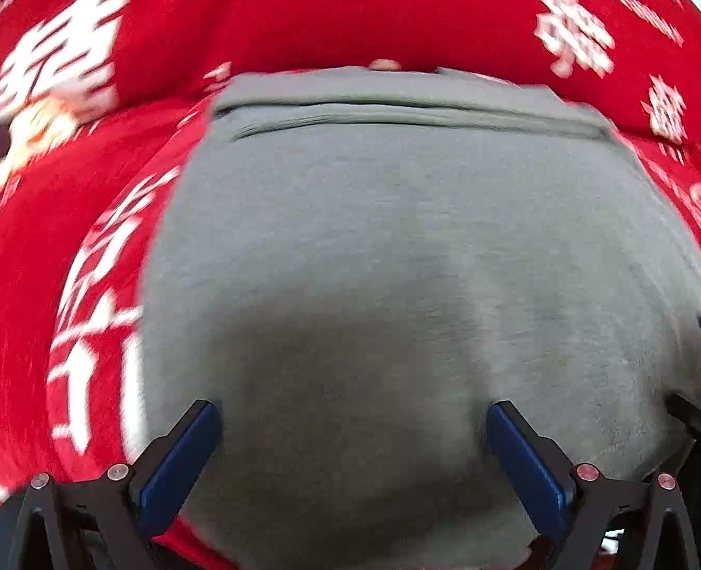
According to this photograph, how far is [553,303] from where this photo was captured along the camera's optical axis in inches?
5.36

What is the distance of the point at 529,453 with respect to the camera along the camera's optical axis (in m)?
0.072

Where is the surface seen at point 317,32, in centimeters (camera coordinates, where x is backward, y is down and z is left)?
(-34.4, -35.0, 4.5)

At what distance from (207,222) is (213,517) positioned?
143 millimetres

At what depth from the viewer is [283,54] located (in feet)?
1.203

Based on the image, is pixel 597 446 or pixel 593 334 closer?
pixel 597 446

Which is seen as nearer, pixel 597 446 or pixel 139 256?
pixel 597 446

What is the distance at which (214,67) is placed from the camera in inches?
14.55

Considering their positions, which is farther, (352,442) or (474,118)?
(474,118)

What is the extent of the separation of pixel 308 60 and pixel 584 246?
423 mm

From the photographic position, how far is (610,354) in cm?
12.1

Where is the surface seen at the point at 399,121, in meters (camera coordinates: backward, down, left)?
(-0.219, -0.124, -0.036)

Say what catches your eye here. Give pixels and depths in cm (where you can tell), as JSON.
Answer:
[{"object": "grey garment", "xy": [402, 267], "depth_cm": 14.6}, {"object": "red blanket", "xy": [36, 277]}]

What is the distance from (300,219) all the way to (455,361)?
0.102 metres

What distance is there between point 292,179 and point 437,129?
0.385 feet

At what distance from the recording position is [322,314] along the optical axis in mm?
134

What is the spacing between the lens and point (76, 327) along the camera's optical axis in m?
0.136

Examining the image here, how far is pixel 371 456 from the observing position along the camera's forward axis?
0.338 ft
